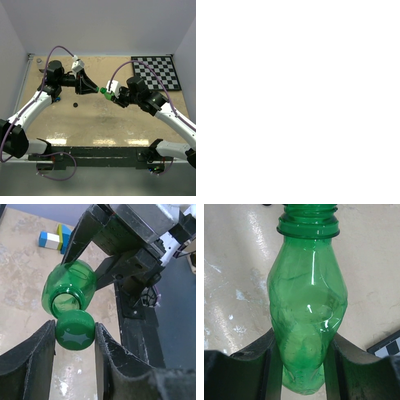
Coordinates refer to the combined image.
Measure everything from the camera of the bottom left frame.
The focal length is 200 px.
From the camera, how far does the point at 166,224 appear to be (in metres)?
0.126

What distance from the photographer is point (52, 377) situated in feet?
1.325

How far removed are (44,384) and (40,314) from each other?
1.249ft

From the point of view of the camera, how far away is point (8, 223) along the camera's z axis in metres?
0.608

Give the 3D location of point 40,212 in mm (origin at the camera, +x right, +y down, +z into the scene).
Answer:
(-204, -317, 690)

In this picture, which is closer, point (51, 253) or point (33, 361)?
point (33, 361)

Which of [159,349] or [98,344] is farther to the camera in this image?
[159,349]

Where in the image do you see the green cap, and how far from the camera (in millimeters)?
(74, 330), 137 millimeters

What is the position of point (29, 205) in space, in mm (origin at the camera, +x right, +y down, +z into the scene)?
(-237, -332, 670)

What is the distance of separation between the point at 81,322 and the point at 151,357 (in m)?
0.424

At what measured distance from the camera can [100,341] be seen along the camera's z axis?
0.108 metres

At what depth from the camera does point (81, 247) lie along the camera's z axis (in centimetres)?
21.0

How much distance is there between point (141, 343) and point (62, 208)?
20.36 inches

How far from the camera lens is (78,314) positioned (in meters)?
0.141

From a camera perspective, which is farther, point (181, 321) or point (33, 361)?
point (181, 321)

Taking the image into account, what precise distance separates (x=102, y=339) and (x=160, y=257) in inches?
4.51

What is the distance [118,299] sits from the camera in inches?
23.45

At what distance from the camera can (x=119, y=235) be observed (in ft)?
0.643
